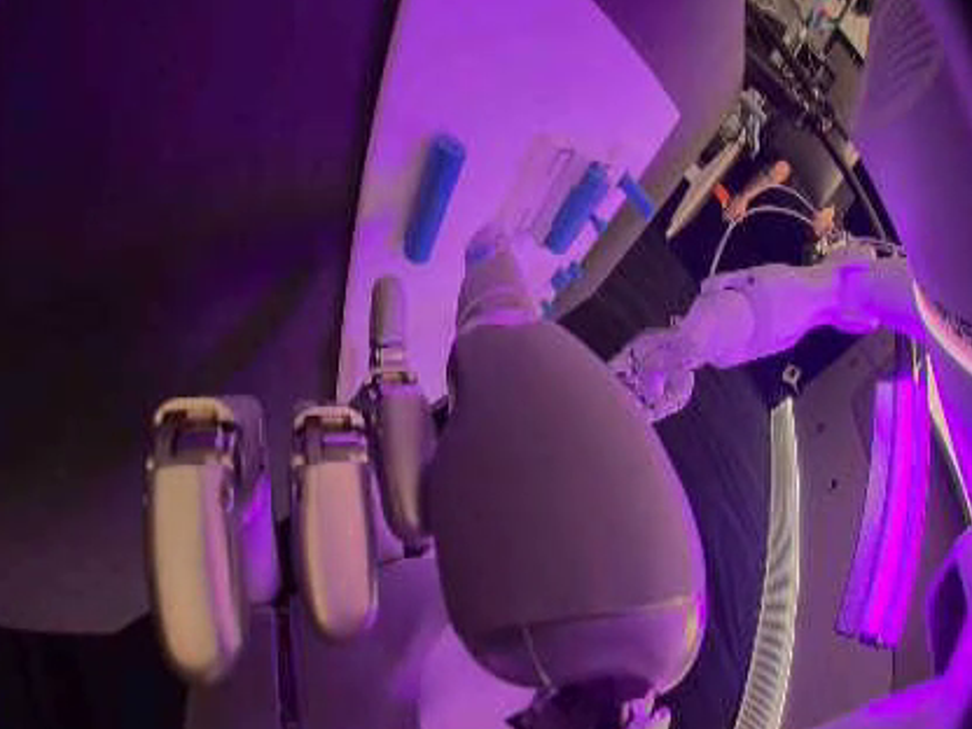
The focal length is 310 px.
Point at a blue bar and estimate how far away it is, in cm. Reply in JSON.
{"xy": [447, 155], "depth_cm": 11.3}
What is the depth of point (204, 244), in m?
0.086
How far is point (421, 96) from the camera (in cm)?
10.2
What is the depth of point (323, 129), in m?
0.090
